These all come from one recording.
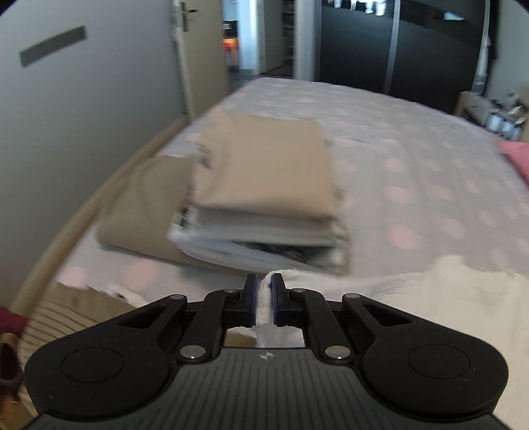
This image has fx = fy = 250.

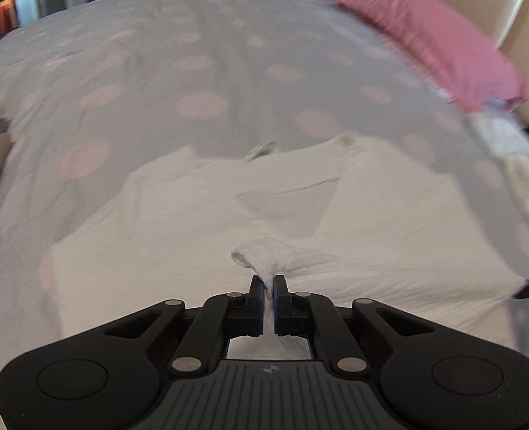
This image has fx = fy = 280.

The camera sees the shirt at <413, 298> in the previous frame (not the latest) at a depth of 38.3 cm.
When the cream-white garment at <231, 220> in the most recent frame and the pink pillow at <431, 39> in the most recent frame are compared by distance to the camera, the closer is the cream-white garment.
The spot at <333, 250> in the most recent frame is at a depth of 26.5 cm.
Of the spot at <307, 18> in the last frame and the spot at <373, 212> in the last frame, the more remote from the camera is the spot at <307, 18> in the last frame.
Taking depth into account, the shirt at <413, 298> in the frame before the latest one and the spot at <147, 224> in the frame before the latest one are 52.2 cm apart.
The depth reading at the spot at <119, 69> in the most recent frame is 38.4 cm.
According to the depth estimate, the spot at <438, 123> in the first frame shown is 95.4 cm from the camera.
